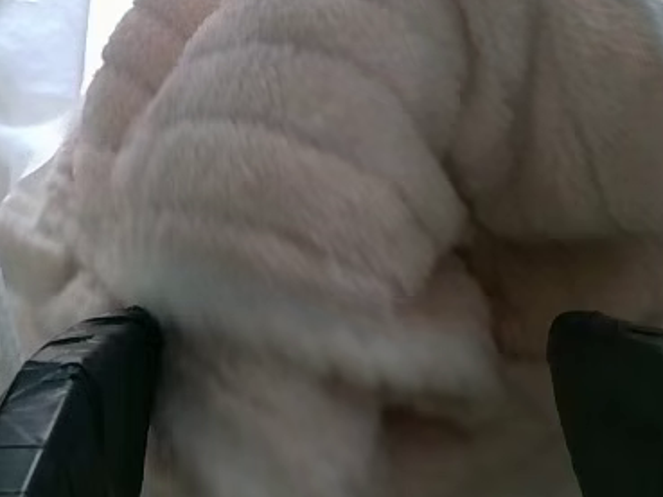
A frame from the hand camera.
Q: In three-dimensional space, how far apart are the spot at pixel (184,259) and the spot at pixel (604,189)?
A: About 2.1 inches
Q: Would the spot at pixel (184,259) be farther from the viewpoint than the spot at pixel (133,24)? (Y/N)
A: N
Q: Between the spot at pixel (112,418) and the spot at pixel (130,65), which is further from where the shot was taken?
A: The spot at pixel (130,65)
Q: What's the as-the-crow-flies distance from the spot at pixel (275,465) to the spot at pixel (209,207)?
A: About 1.2 inches
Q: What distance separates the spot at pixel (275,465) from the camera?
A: About 3.2 inches
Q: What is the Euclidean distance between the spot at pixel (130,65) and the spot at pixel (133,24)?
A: About 0.3 inches
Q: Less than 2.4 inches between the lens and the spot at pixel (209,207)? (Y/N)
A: N
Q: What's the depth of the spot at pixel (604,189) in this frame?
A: About 3.6 inches
